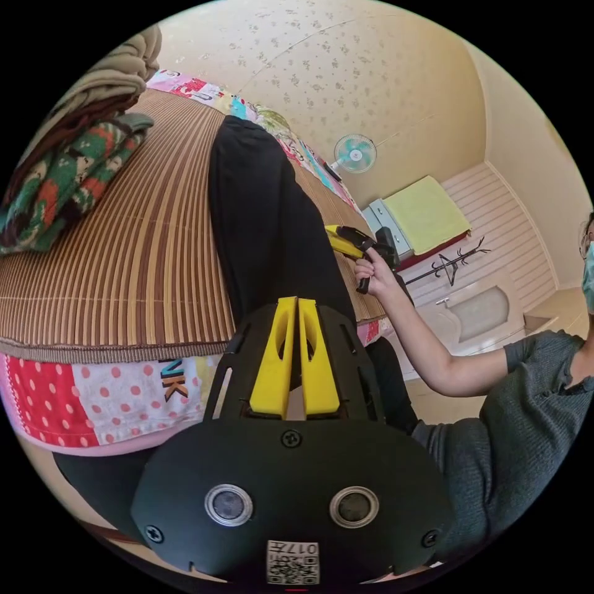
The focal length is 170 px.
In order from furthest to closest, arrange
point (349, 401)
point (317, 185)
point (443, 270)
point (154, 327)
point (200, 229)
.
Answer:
point (443, 270) > point (317, 185) > point (200, 229) > point (154, 327) > point (349, 401)

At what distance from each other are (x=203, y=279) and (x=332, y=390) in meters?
0.174

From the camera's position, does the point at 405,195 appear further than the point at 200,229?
Yes

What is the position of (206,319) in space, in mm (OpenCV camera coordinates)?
(-94, 16, 162)

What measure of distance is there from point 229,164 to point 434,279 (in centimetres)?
255.2

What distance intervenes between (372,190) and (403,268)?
113.4 cm

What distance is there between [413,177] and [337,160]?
131.4 cm

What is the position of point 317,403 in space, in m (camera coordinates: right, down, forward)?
(0.007, 0.039, 0.062)

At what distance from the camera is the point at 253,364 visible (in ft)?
0.248

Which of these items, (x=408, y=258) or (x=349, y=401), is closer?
(x=349, y=401)

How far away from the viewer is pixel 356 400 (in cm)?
6.2

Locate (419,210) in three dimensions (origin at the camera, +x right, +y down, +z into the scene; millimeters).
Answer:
(1544, -1200, 1727)

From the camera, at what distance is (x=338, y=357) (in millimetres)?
80

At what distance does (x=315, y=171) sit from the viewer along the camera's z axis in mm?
904

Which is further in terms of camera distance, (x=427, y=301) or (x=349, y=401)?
(x=427, y=301)

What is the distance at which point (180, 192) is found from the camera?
18.3cm

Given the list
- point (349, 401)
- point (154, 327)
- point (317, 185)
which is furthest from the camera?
point (317, 185)

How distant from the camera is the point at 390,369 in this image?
0.520 meters

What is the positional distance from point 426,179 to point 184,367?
2907 mm

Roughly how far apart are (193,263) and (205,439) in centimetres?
18.0

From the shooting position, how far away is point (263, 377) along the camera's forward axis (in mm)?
71

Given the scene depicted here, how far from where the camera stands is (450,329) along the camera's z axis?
5.900ft

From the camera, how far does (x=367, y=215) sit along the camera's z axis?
2.070m
